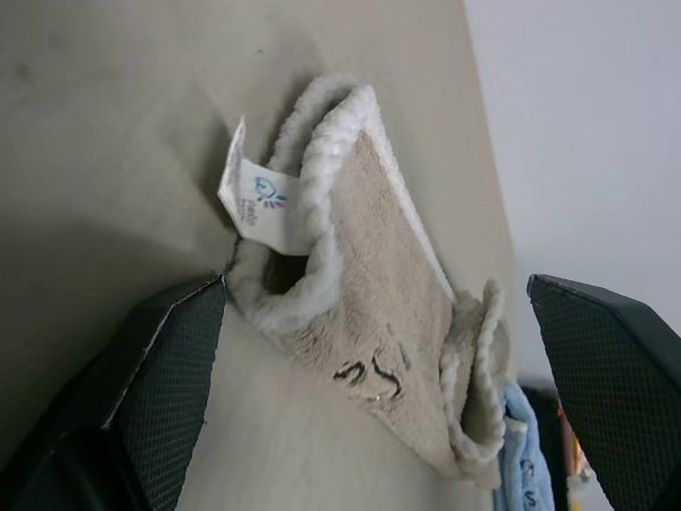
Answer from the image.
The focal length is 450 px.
Could you figure out which of the small white tag at pixel (257,195) and pixel (122,241) is farther away?
Answer: The small white tag at pixel (257,195)
Order pixel (321,427) and pixel (168,248) by distance to the camera: which is closest?
Answer: Pixel (168,248)
Which of these two is further from the camera: pixel (33,249), pixel (334,492)?
Answer: Pixel (334,492)
Please report the distance between the lens and pixel (304,110).
Answer: Approximately 5 inches
